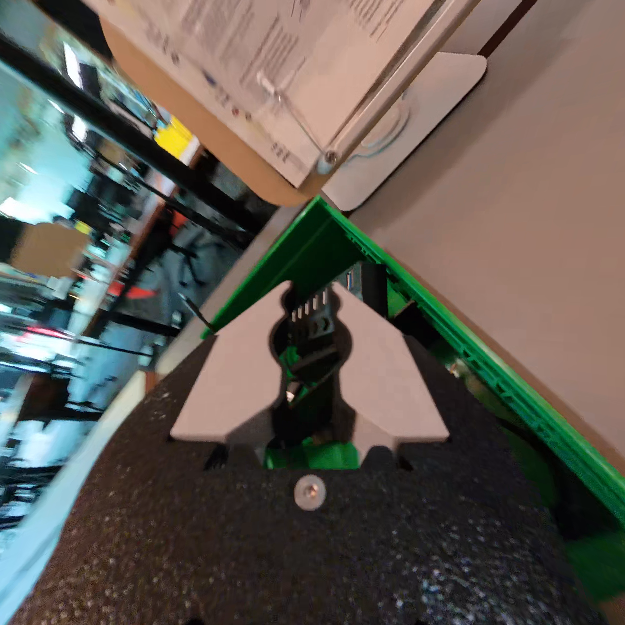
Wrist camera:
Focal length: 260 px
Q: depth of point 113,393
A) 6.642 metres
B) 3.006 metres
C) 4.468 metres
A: B
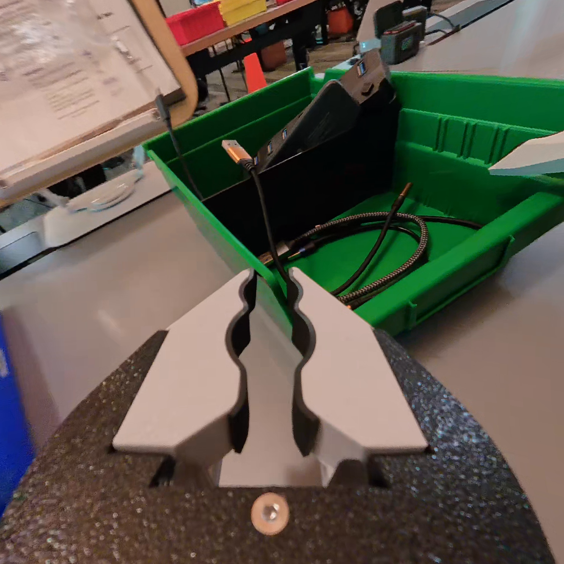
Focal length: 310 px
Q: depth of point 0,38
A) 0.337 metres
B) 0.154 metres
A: A
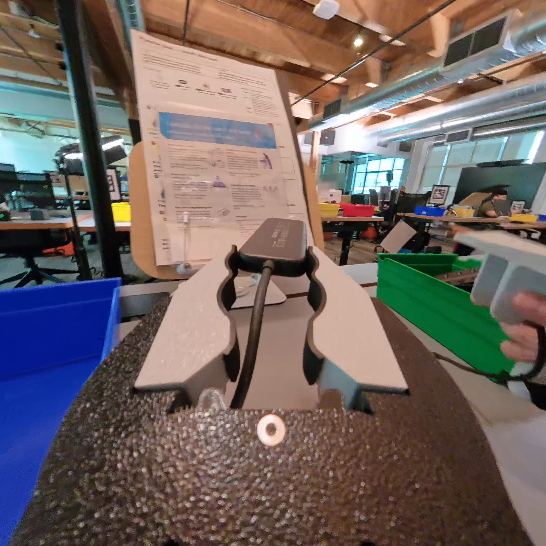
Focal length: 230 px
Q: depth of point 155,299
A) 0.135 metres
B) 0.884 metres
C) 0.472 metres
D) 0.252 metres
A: C
